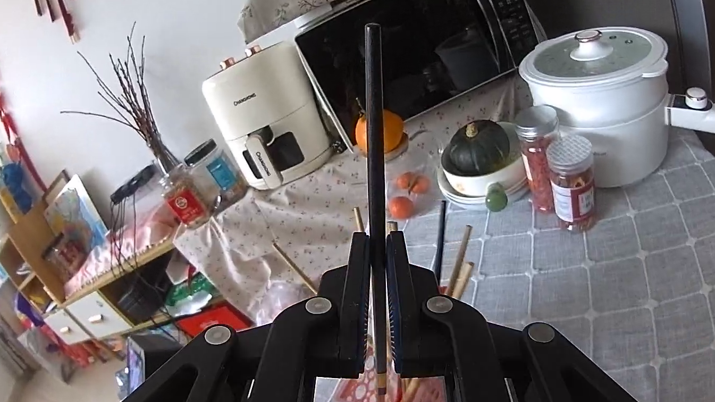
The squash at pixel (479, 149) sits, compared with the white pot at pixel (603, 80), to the left in the photo.
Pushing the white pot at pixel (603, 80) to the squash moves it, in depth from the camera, farther
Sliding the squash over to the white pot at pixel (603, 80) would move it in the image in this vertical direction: up.
